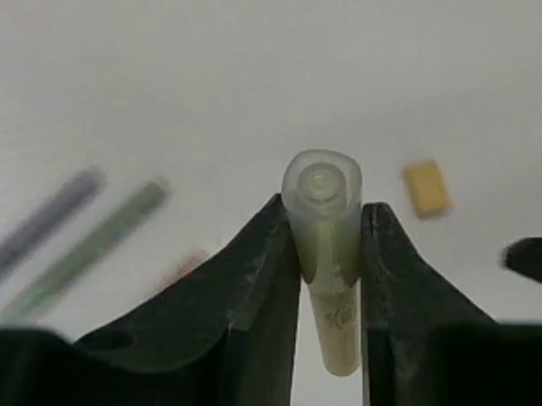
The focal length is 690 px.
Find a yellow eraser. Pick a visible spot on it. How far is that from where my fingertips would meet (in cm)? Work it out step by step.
Where the fingertips would meet: pixel (328, 211), depth ≈ 14.9 cm
Yellow eraser: pixel (424, 183), depth ≈ 43.8 cm
Ahead = object depth − fingertip depth = 43.8 − 14.9 = 28.9 cm
Right of the fingertips ≈ 5.1 cm
Down from the fingertips ≈ 1.5 cm
Straight-line distance = √(ahead² + right² + down²) = √(28.9² + 5.1² + 1.5²) = 29.4 cm
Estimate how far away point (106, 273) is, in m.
0.35
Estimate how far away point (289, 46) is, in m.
0.45
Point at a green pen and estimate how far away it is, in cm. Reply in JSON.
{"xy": [34, 299], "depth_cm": 32.6}
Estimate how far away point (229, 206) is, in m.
0.39
